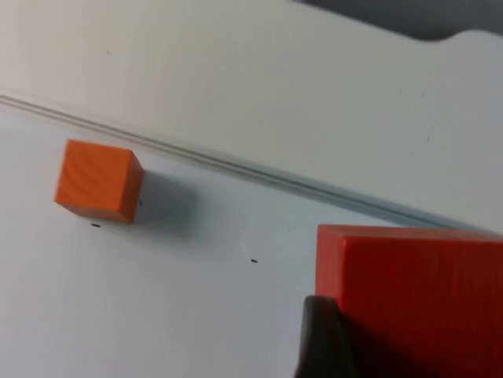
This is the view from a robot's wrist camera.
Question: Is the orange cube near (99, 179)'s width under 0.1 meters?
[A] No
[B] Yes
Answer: [B] Yes

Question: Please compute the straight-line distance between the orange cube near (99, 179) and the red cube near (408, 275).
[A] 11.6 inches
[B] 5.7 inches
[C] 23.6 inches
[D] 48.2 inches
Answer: [A] 11.6 inches

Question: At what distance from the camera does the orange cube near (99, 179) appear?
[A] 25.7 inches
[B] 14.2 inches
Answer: [B] 14.2 inches

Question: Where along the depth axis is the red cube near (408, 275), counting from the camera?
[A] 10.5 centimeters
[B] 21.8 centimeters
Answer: [A] 10.5 centimeters

